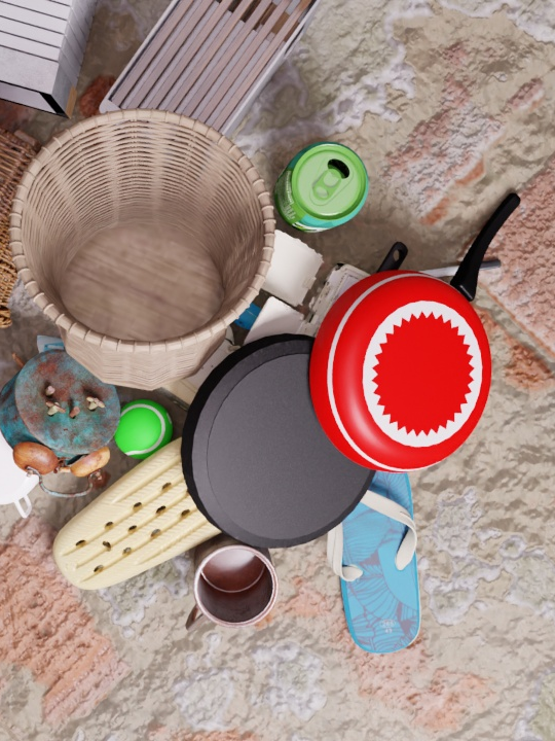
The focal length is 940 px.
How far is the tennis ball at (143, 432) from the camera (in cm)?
103.5
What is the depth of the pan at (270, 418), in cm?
97.4
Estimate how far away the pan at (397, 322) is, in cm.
98.4
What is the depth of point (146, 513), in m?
0.999
